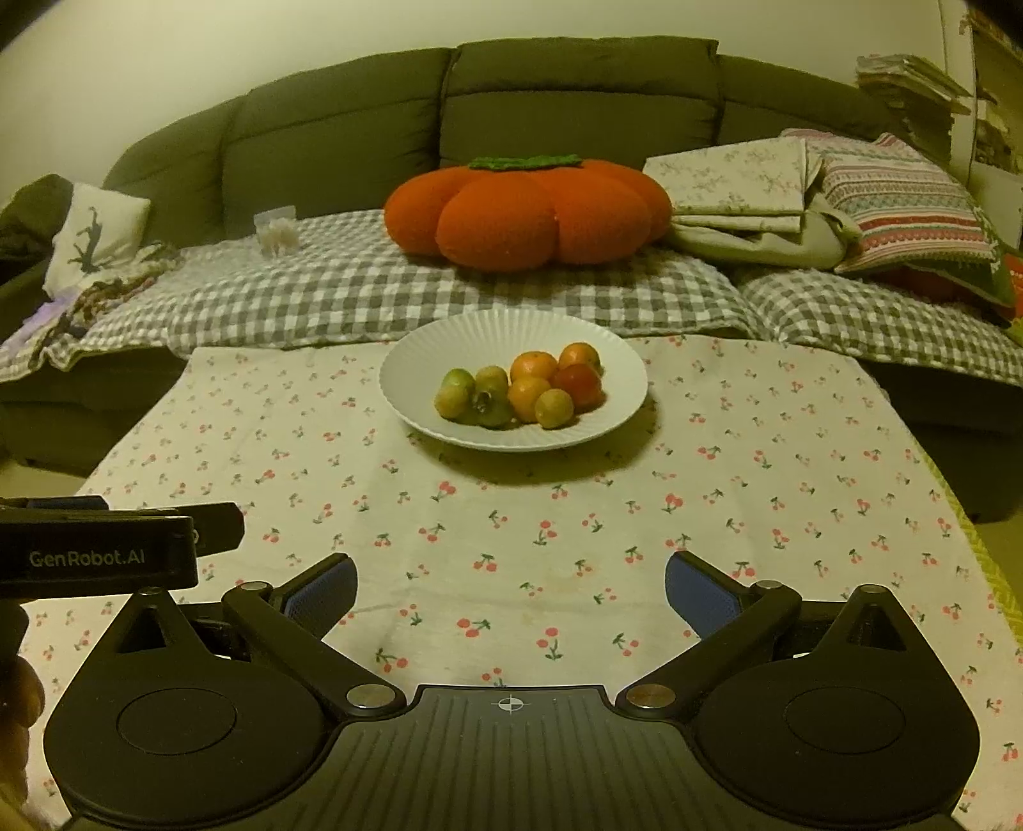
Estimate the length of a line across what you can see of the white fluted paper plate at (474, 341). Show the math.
True size: about 20.3 cm
Edges: (379, 380), (646, 380)
Size in the image = 646 - 379 = 267 px
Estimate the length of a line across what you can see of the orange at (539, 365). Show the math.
True size: about 3.7 cm
Edges: (511, 366), (557, 365)
Size in the image = sqrt((557 - 511)^2 + (366 - 365)^2) = 46 px
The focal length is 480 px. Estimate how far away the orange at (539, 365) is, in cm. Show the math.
Depth = focal length * true size / size in the image = 480 * 3.7 / 46 = 38.6 cm
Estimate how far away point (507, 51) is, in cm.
76.6
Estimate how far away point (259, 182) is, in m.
0.883
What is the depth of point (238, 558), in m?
0.271
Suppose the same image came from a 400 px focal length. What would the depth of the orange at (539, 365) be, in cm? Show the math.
Depth = focal length * true size / size in the image = 400 * 3.7 / 46 = 32.2 cm
